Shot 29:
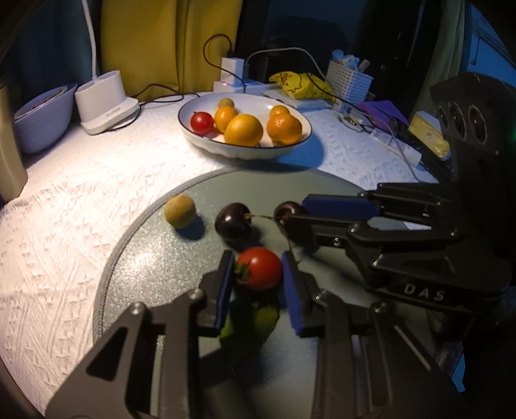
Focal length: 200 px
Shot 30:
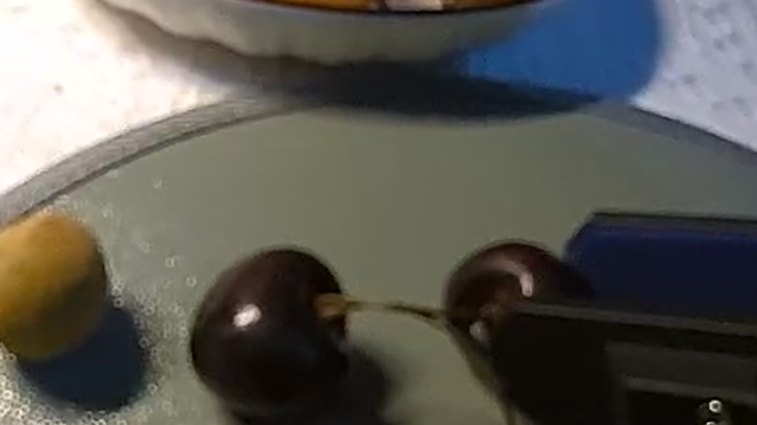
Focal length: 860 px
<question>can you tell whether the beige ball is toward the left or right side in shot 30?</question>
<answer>Left.</answer>
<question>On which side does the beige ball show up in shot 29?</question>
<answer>Left.</answer>
